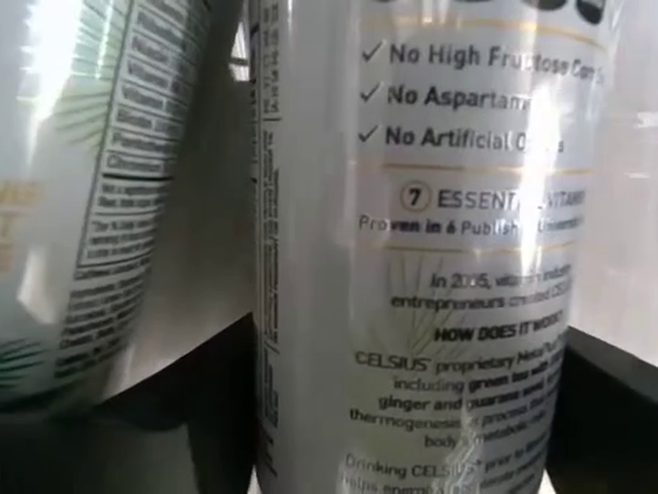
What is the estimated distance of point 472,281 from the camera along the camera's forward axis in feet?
0.20

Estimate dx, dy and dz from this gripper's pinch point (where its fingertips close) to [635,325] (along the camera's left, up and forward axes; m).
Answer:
(-0.074, -0.005, 0.018)

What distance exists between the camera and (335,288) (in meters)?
0.06

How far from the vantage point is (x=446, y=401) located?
0.06 meters

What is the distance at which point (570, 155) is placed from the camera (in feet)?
0.20

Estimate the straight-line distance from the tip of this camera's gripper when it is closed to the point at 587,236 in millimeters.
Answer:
58

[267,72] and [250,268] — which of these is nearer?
[267,72]

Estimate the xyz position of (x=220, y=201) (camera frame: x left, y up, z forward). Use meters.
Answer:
(0.024, 0.010, 0.099)

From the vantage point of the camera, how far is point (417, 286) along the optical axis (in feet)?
0.20

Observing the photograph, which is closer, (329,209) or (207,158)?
(329,209)

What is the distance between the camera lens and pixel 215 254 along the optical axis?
0.10m

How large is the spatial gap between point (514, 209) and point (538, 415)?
1.38 inches

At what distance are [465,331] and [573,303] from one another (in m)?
0.08

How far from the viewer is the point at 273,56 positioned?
0.210 feet

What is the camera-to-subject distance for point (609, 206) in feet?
0.38

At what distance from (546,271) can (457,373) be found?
0.02 meters

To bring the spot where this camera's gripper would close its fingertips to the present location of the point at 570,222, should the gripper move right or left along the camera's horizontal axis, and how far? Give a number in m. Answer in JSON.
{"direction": "right", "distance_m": 0.020}

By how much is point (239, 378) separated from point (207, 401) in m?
0.01

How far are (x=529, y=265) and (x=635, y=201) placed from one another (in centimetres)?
7.8

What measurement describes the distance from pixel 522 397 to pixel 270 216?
48mm

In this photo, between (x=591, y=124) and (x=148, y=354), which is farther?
(x=148, y=354)

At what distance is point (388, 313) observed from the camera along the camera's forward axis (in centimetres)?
6.1

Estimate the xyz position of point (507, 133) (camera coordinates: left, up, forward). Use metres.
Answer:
(-0.023, 0.015, 0.057)

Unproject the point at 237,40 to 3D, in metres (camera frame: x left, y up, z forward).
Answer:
(0.018, 0.042, 0.091)
